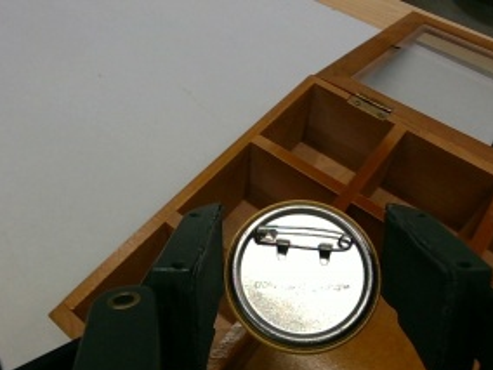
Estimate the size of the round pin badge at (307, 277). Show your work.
Physical span ≈ 3.6 cm
Edges: (226, 277), (379, 277)
Span in pixels = 379 - 226 = 153 px
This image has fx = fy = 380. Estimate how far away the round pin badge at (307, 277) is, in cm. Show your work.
Distance = focal length * physical span / span in pixels = 380 * 3.6 / 153 = 8.9 cm
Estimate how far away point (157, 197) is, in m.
0.244
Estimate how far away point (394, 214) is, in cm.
9.1
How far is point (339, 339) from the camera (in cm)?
8.3
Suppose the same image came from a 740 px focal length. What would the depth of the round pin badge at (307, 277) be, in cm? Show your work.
Distance = focal length * physical span / span in pixels = 740 * 3.6 / 153 = 17.4 cm
